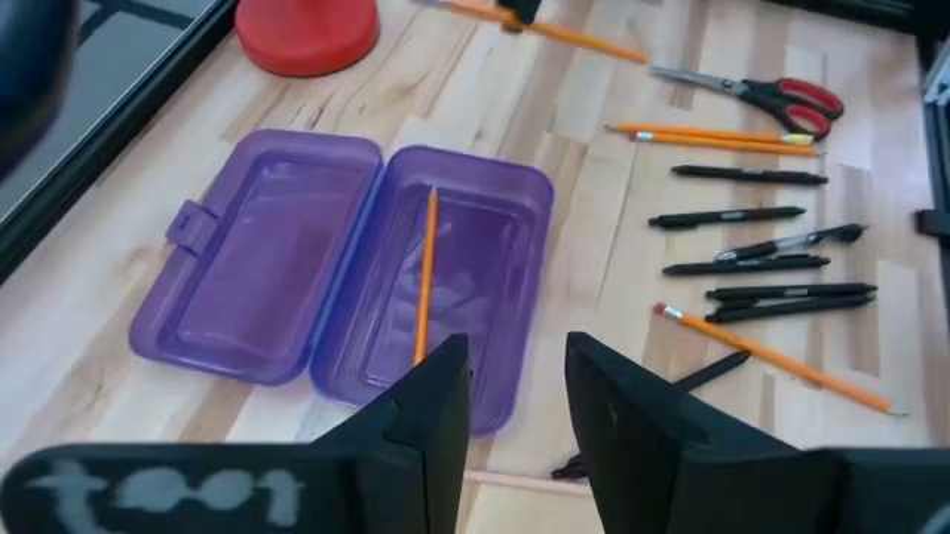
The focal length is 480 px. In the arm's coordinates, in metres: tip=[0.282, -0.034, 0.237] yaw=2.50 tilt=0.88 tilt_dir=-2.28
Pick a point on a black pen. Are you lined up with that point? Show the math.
Black pen: at (680, 221)
Going straight down, the gripper lands at: (465, 482)
Error right in the image: about 0.182 m
Error up in the image: about 0.207 m
Image right, in the arm's axes = (cos(yaw), sin(yaw)) = (cos(2.50), sin(2.50)) = (-0.801, 0.598)
Image up, in the arm's axes = (-sin(yaw), cos(yaw)) = (-0.598, -0.801)
Move = error right * image right + error up * image up = 0.182 * (-0.801, 0.598) + 0.207 * (-0.598, -0.801) = (-0.270, -0.057) m
Target = tip + move = (0.282, -0.034) + (-0.270, -0.057) = (0.012, -0.091) m
Length of the move = sqrt((-0.270)^2 + (-0.057)^2) = 0.276 m
Lined up (within 0.02 m)? 0.276 >= 0.02, so no
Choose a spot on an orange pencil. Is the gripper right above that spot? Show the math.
Orange pencil: at (644, 135)
Going straight down, the gripper lands at: (465, 482)
Error right in the image: about 0.167 m
Error up in the image: about 0.307 m
Image right, in the arm's axes = (cos(yaw), sin(yaw)) = (cos(2.50), sin(2.50)) = (-0.801, 0.598)
Image up, in the arm's axes = (-sin(yaw), cos(yaw)) = (-0.598, -0.801)
Move = error right * image right + error up * image up = 0.167 * (-0.801, 0.598) + 0.307 * (-0.598, -0.801) = (-0.317, -0.146) m
Target = tip + move = (0.282, -0.034) + (-0.317, -0.146) = (-0.035, -0.180) m
Length of the move = sqrt((-0.317)^2 + (-0.146)^2) = 0.349 m
Lined up (within 0.02 m)? 0.349 >= 0.02, so no
